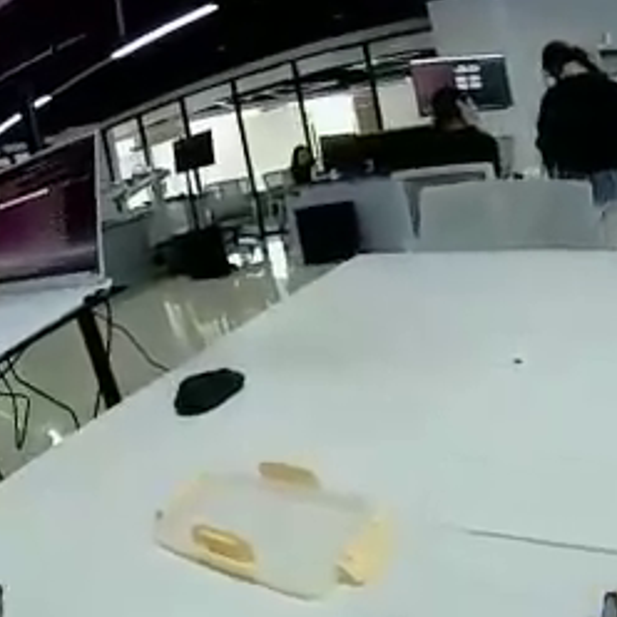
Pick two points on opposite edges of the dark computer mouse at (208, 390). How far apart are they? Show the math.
Real size ~ 9.0 cm
Edge pixels: (175, 399), (243, 382)
Size in the image = sqrt((243 - 175)**2 + (399 - 382)**2) = 70 px
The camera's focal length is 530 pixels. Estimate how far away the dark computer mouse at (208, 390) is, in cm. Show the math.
Depth = focal length * real size / size in the image = 530 * 9.0 / 70 = 68.1 cm
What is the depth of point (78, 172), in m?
0.75
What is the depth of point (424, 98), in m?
2.81
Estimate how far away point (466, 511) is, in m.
0.39
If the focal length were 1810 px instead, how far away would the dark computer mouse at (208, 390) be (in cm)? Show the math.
Depth = focal length * real size / size in the image = 1810 * 9.0 / 70 = 232.7 cm
